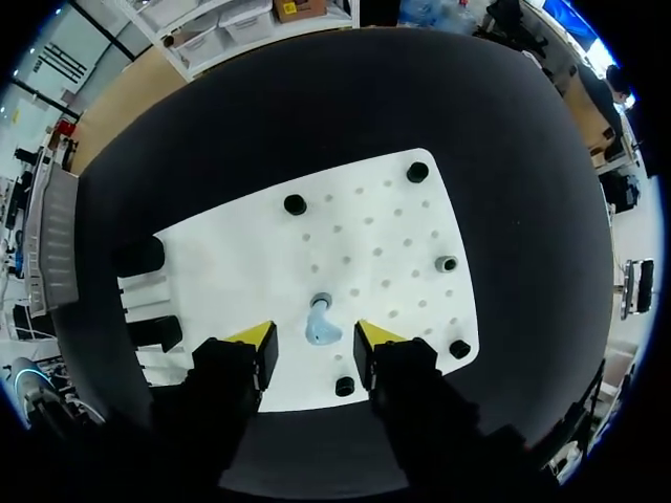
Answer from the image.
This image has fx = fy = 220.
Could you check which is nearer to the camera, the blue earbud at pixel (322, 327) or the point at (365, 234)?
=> The blue earbud at pixel (322, 327)
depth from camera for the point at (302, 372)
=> 12.9 centimetres
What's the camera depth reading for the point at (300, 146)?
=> 14.6 centimetres
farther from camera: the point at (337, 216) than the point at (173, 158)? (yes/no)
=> No
